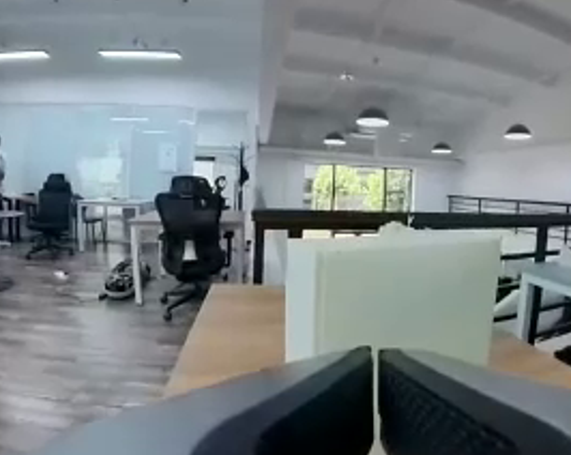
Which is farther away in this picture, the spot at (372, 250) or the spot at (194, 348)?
the spot at (194, 348)
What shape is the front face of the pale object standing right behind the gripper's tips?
Rectangular
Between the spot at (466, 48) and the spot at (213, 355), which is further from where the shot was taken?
the spot at (466, 48)
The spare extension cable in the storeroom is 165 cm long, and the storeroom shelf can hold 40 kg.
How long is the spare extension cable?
The spare extension cable is 165 cm long.
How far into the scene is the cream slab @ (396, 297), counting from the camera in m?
0.27 m
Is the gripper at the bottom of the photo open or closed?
Almost fully closed
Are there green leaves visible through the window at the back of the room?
Yes
